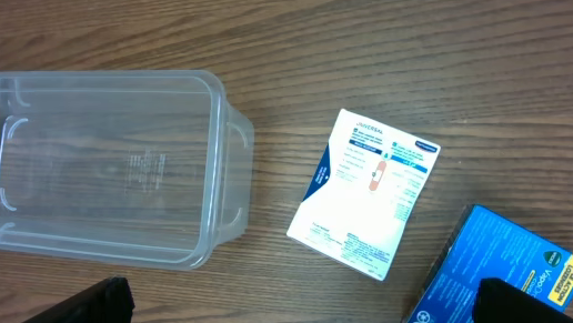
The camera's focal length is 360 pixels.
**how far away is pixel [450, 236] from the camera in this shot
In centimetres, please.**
28.2 centimetres

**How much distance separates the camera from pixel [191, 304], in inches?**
13.1 inches

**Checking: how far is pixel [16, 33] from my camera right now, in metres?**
0.423 metres

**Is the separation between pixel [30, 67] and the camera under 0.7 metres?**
yes

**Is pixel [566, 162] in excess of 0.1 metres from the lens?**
yes

